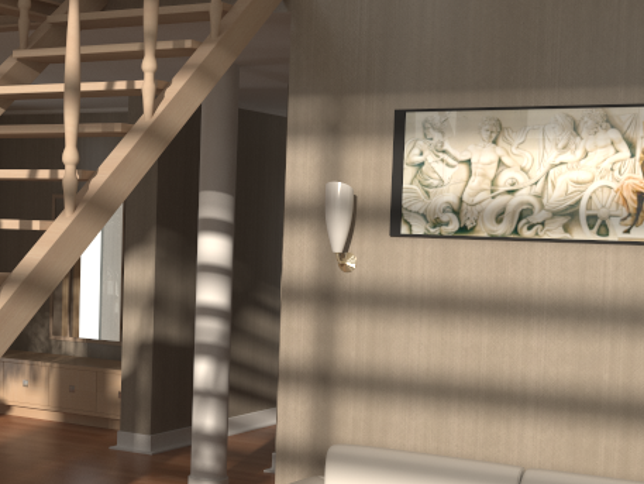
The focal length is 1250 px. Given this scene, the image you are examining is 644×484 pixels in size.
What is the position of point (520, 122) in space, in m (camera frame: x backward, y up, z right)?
(-4.70, 0.44, 0.72)

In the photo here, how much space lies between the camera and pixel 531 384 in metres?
4.68

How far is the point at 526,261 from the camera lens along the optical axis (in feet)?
15.4

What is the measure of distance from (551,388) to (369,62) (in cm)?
144

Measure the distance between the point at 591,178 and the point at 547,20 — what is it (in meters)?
0.60

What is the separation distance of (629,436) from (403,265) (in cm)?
106

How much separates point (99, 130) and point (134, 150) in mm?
177

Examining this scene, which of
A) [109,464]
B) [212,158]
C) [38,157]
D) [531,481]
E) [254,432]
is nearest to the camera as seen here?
[531,481]

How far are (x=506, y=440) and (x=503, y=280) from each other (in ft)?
1.97

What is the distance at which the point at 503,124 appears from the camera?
473 centimetres

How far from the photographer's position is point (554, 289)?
4.65m

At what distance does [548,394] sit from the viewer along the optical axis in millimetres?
4651

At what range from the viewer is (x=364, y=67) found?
500 cm

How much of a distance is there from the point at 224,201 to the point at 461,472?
2.87m

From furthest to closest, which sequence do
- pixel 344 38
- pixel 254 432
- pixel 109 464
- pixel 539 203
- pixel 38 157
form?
pixel 38 157 > pixel 254 432 > pixel 109 464 > pixel 344 38 > pixel 539 203

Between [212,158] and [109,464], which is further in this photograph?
[109,464]

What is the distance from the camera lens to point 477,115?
4775mm

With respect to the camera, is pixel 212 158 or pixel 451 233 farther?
pixel 212 158

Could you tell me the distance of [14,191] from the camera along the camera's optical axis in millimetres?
10098

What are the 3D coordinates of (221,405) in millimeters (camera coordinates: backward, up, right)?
(-6845, -902, -552)

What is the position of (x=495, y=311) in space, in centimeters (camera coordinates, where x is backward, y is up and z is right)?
(-475, -26, 65)

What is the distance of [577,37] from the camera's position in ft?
15.2
